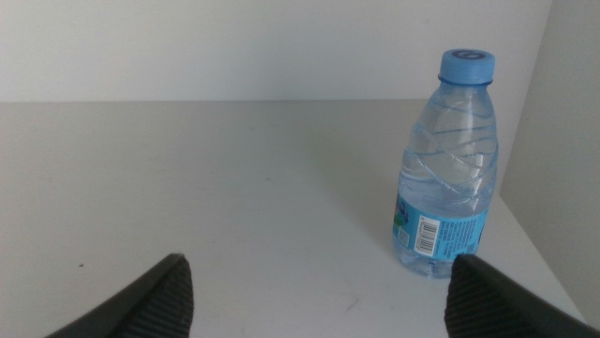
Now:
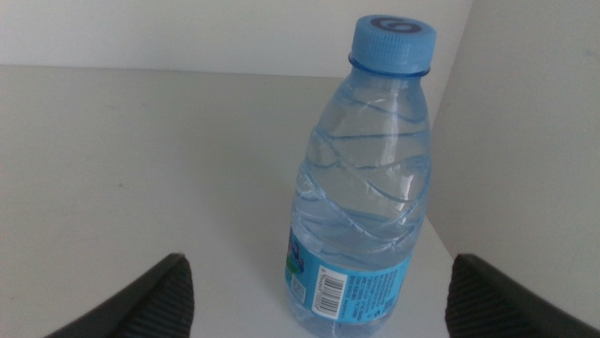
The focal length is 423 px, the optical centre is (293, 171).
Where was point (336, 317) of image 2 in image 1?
[431, 255]
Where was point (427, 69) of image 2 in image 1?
[490, 80]
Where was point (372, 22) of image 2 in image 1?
[453, 53]
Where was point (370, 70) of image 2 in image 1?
[452, 83]
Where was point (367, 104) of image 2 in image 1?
[450, 107]
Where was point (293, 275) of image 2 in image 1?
[400, 227]
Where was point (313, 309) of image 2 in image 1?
[415, 249]
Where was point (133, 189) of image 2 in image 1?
[273, 180]
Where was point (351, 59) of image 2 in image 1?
[439, 77]
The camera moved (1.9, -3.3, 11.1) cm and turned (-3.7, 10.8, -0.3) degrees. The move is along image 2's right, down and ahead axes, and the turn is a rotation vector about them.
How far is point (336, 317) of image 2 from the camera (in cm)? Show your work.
In image 1: (431, 255)
Lens distortion: small
With the camera's turn undone = (431, 255) rotated by (3.7, -10.8, 0.3) degrees = (346, 224)
Disparity in y = 224 - 317 = -93 px
Pixels from centre = 224 - 171 = 53 px
Depth = (focal length * move down - pixels from centre * move ahead) / disparity = (423 * (-3.3) - 53 * 11.1) / (-93) = (-1395.9 - 588.3) / (-93) = -1984.2 / (-93) = 21.3 cm
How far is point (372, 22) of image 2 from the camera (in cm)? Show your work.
In image 1: (453, 53)
Lens distortion: small
With the camera's turn undone = (453, 53) rotated by (3.7, -10.8, 0.3) degrees = (370, 30)
Disparity in y = 30 - 22 = 8 px, too small to triangulate
Depth ≈ 16.4 cm
